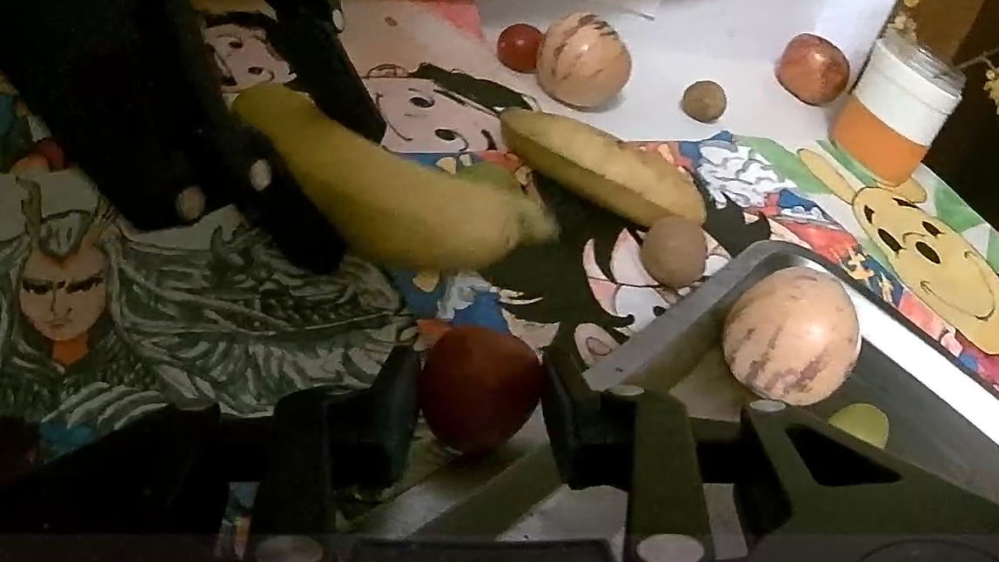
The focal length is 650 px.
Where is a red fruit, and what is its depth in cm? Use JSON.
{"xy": [477, 387], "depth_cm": 14.3}
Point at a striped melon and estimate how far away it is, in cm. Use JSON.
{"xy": [792, 334], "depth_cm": 20.8}
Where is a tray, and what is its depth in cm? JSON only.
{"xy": [681, 304], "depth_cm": 24.0}
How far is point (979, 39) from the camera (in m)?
0.46
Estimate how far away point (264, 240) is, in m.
0.21
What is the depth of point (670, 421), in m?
0.09
